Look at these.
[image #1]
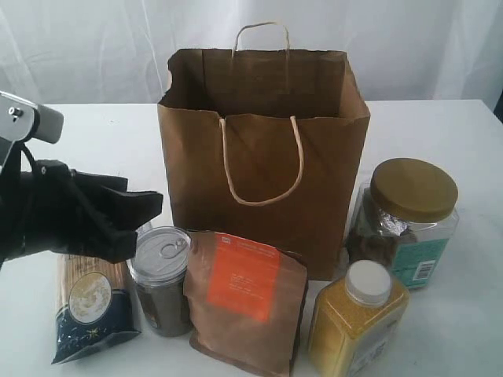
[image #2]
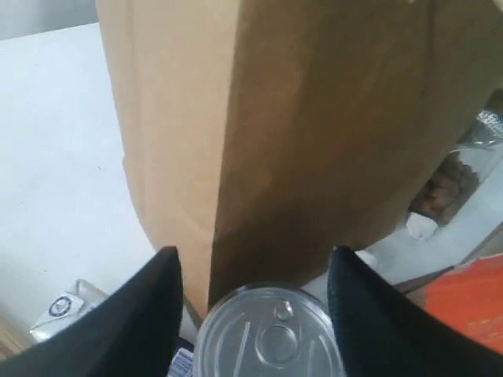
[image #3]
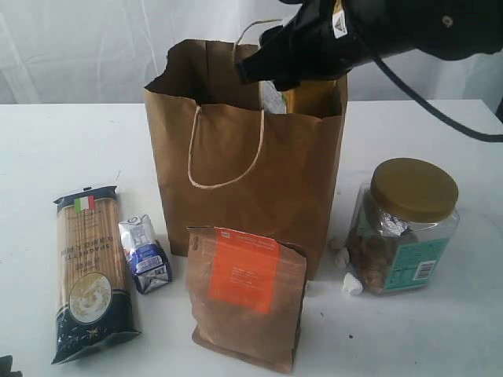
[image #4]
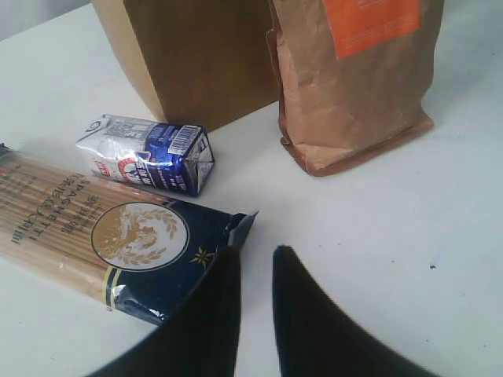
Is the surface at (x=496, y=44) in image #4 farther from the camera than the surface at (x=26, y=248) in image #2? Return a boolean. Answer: true
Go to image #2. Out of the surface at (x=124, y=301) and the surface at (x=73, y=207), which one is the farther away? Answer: surface at (x=73, y=207)
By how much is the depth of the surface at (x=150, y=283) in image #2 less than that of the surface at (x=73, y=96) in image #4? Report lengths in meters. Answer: 0.375
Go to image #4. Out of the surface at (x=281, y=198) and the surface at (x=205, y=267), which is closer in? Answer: surface at (x=205, y=267)
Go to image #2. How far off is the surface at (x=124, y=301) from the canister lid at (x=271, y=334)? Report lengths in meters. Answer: 0.117
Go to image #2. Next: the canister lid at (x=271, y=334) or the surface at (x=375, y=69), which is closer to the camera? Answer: surface at (x=375, y=69)
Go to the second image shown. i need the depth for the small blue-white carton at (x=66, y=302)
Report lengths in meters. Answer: 0.253
